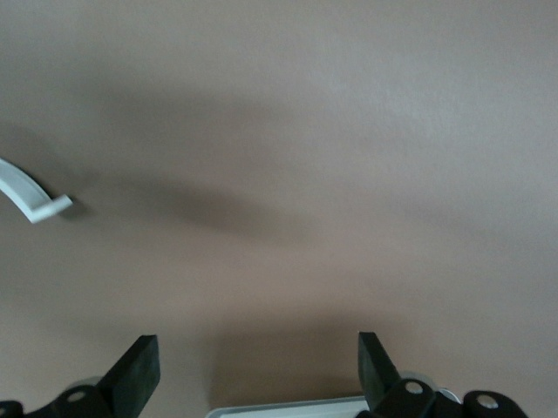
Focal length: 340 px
The drawer @ (x=35, y=195) — depth? -> 28.3cm
Tell me the distance between the camera and the spot at pixel (x=78, y=82). -> 26.7cm
As seen in the photo, which lies farther from the camera: the spot at pixel (x=117, y=250) or the spot at pixel (x=524, y=347)? -> the spot at pixel (x=524, y=347)
I'm trying to figure out if the spot at pixel (x=402, y=131) or the spot at pixel (x=362, y=320) is closer to the camera. Which? -> the spot at pixel (x=402, y=131)
what is distance of the spot at pixel (x=46, y=56) to the camera -> 26.0cm
Judging from the image, how far is the drawer @ (x=35, y=195) from the spot at pixel (x=78, y=82)? -> 10.2cm
